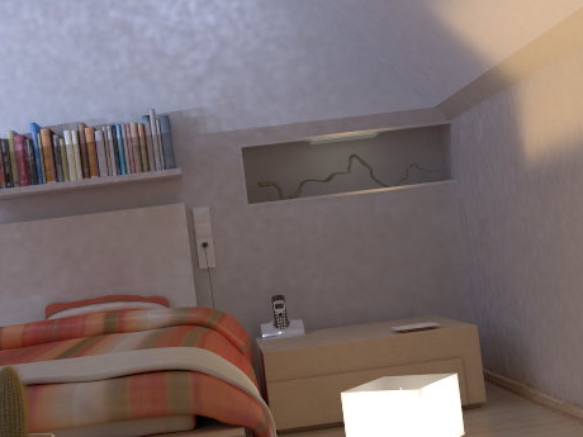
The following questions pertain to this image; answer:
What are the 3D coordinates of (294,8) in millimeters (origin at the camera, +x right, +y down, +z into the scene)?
(15, -997, 5385)

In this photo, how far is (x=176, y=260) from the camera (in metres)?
5.20

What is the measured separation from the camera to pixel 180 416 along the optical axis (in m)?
2.42

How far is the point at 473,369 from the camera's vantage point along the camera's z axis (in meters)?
4.44

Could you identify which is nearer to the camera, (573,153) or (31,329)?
(573,153)

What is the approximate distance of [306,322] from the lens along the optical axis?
5.34 metres

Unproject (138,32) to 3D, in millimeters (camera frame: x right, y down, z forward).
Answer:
(-719, -875, 5330)

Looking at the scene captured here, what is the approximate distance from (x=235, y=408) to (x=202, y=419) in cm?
21

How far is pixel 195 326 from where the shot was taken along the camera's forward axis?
4.19m

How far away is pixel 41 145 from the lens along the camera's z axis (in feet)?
16.7

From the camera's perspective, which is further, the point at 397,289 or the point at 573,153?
the point at 397,289

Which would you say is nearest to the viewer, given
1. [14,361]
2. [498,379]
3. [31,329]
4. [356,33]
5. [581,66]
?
[14,361]

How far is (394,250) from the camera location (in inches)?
212

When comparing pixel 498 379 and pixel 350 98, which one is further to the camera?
pixel 350 98

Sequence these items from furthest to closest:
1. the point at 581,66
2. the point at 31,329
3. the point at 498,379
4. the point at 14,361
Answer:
the point at 498,379 → the point at 31,329 → the point at 581,66 → the point at 14,361

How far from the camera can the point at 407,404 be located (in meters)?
2.83

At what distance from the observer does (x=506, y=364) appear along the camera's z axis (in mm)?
4875

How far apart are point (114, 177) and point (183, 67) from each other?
0.66m

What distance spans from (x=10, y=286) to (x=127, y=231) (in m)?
0.59

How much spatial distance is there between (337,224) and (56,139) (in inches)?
53.8

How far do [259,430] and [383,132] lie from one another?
3384 mm

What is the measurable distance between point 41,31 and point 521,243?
2455 millimetres

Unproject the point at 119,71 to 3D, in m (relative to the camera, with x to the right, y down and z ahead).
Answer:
(-0.81, -0.69, 5.32)
